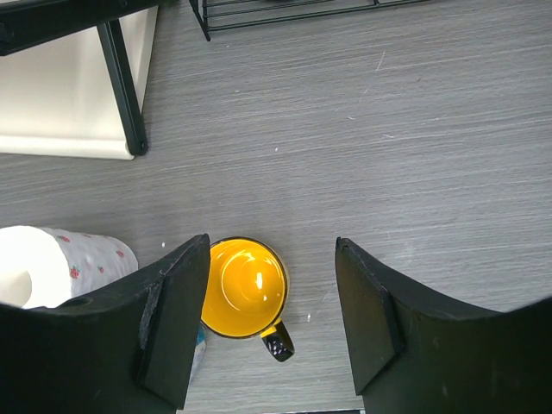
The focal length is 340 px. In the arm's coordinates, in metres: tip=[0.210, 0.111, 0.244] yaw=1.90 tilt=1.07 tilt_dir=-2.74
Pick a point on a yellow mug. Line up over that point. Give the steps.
Yellow mug: at (247, 285)
Spot straight below the gripper: (301, 262)
Gap right in the image ≈ -0.057 m
Gap up in the image ≈ -0.026 m
Image right, in the arm's axes = (cos(yaw), sin(yaw)) = (cos(1.90), sin(1.90)) = (-0.323, 0.946)
Image up, in the arm's axes = (-sin(yaw), cos(yaw)) = (-0.946, -0.323)
Move = gap right × image right + gap up × image up = -0.057 × (-0.323, 0.946) + (-0.026) × (-0.946, -0.323) = (0.043, -0.046) m
Target = tip + move = (0.210, 0.111) + (0.043, -0.046) = (0.253, 0.065) m
Length of the move = √(0.043² + (-0.046)²) = 0.063 m
Lined up already (within 0.02 m)? 0.063 ≥ 0.02, so no
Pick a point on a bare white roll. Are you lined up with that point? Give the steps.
Bare white roll: at (50, 266)
Spot straight below the gripper: (301, 262)
Gap right in the image ≈ -0.203 m
Gap up in the image ≈ -0.010 m
Image right, in the arm's axes = (cos(yaw), sin(yaw)) = (cos(1.90), sin(1.90)) = (-0.323, 0.946)
Image up, in the arm's axes = (-sin(yaw), cos(yaw)) = (-0.946, -0.323)
Move = gap right × image right + gap up × image up = -0.203 × (-0.323, 0.946) + (-0.010) × (-0.946, -0.323) = (0.075, -0.189) m
Target = tip + move = (0.210, 0.111) + (0.075, -0.189) = (0.285, -0.078) m
Length of the move = √(0.075² + (-0.189)²) = 0.203 m
Lined up (within 0.02 m)? 0.203 ≥ 0.02, so no
